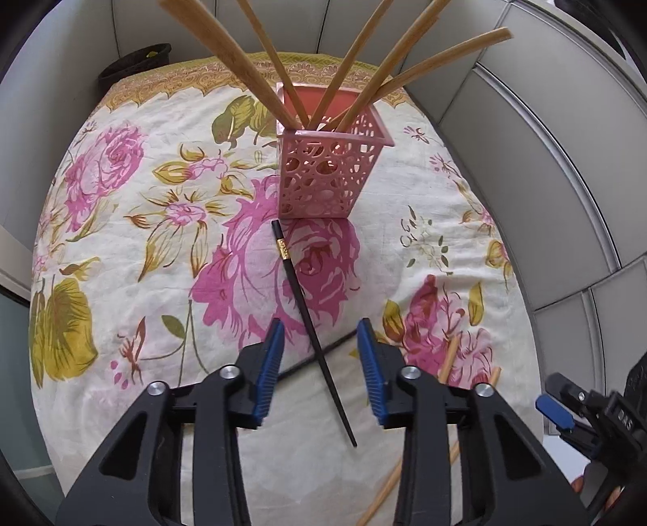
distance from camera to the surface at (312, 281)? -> Around 8.1 inches.
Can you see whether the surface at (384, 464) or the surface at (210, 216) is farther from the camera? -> The surface at (210, 216), it's more distant.
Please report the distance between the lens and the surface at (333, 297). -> The surface at (333, 297) sits about 8.0 inches away.
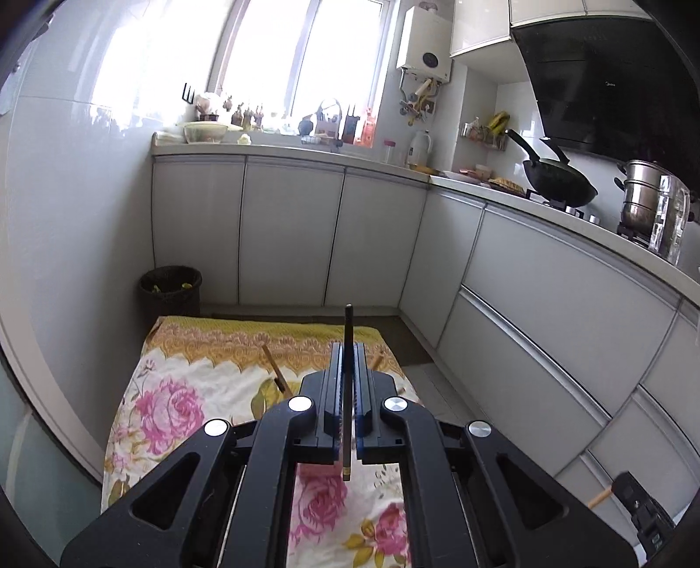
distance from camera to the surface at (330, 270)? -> Around 48.0 inches.
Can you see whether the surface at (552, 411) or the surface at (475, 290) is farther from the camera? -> The surface at (475, 290), it's more distant.
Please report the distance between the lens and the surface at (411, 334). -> The surface at (411, 334) sits about 53.0 inches away.
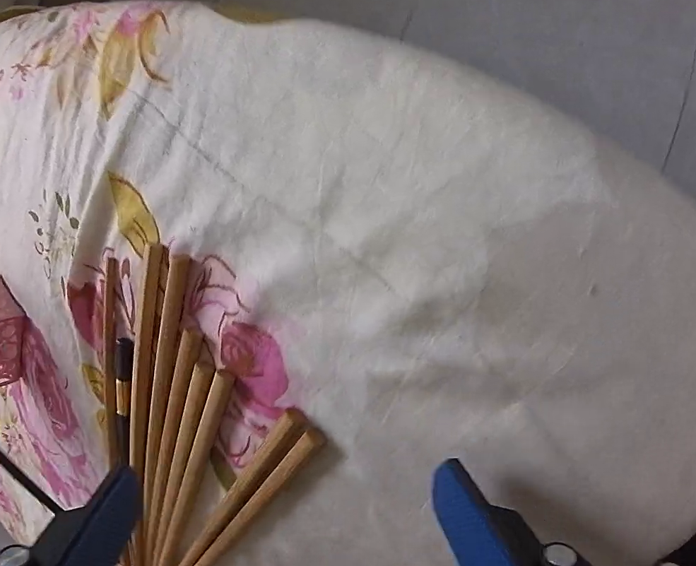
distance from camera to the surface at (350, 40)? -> Around 5.0 inches.
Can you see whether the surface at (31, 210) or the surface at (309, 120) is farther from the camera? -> The surface at (31, 210), it's more distant.
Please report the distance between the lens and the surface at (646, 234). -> The surface at (646, 234) sits about 3.7 inches away.
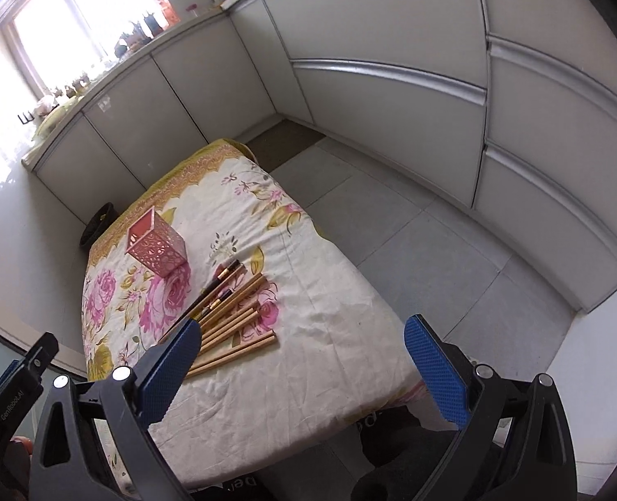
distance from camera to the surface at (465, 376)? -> Around 2.5 inches.
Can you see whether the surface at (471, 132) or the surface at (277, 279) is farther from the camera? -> The surface at (471, 132), it's more distant.
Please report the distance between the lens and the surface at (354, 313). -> The surface at (354, 313) sits about 10.9 inches away.
